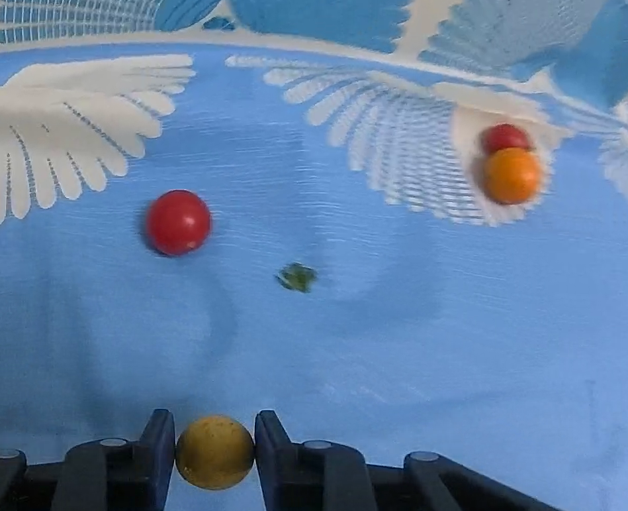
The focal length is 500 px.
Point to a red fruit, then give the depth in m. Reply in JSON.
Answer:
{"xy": [179, 222], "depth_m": 0.221}

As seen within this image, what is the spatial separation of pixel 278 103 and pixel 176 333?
14.4 cm

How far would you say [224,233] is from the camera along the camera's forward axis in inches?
9.54

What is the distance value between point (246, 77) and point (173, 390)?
0.599 feet

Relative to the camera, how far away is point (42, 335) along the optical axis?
0.20 m

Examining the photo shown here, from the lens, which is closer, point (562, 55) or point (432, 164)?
point (432, 164)

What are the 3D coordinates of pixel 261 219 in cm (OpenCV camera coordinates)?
(-2.7, -1.9, 25.1)

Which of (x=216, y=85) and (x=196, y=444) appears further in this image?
(x=216, y=85)

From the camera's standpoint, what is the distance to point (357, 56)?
13.23 inches

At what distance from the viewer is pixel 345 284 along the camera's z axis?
9.88 inches

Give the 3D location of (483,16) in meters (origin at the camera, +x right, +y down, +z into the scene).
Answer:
(0.139, -0.185, 0.338)

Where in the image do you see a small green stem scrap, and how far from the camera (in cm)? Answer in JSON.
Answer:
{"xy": [297, 278], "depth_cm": 24.4}

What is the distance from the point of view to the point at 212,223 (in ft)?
0.76

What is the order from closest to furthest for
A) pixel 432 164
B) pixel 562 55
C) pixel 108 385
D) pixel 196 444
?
pixel 196 444
pixel 108 385
pixel 432 164
pixel 562 55

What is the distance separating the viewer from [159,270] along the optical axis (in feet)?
0.74

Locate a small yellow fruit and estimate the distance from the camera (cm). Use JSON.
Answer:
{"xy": [216, 452], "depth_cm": 12.5}

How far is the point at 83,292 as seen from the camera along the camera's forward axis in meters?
0.21

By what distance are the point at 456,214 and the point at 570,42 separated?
23.2cm

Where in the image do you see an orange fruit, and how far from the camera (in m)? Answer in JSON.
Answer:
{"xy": [512, 175], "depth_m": 0.303}

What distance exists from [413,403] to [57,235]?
19.4 centimetres

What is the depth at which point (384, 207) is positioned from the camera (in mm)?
281
